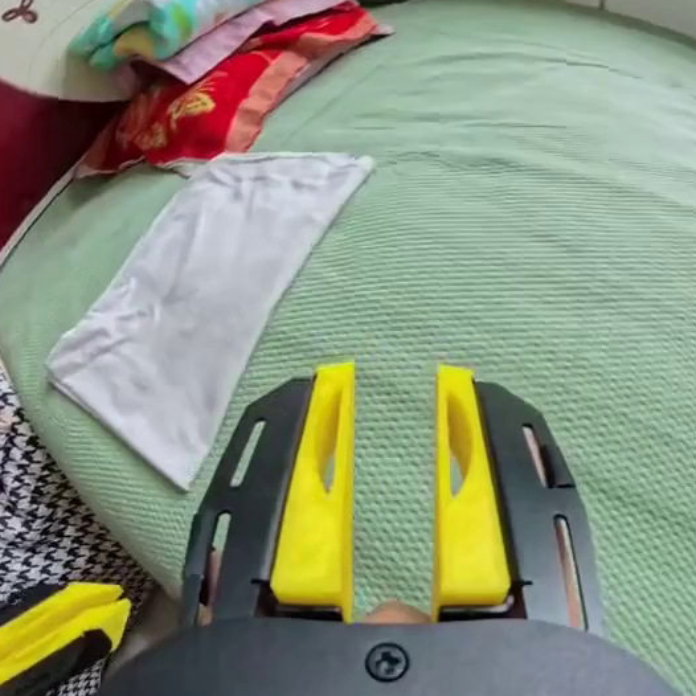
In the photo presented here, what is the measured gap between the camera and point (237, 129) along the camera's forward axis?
0.527 m

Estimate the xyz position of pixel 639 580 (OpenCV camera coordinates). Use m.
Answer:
(0.177, 0.143, 0.152)

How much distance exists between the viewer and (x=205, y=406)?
306mm

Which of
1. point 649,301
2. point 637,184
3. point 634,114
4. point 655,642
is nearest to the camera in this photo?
point 655,642

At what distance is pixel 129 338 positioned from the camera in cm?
38.1

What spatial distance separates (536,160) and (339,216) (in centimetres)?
22.2

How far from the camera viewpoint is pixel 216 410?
0.986ft

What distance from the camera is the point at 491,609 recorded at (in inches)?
2.05

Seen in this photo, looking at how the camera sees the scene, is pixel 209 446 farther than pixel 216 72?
No

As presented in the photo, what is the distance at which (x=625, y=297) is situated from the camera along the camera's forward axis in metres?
0.237

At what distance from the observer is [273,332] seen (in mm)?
315

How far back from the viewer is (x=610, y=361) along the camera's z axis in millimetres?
220

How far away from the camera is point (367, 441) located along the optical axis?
249 millimetres

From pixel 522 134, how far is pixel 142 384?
0.503 meters

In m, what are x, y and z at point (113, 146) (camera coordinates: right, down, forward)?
(-0.494, -0.417, 0.629)

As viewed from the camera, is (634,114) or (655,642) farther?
(634,114)

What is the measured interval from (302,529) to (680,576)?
0.839 ft

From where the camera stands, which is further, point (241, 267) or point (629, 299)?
point (241, 267)

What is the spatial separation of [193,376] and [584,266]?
35.1 cm

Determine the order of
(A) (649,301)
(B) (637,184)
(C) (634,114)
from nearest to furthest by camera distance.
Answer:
(A) (649,301)
(B) (637,184)
(C) (634,114)

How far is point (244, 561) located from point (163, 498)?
0.275 meters

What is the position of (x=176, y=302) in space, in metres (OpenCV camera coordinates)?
(-0.184, -0.050, 0.378)

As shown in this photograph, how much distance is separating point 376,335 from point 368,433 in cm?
7.6
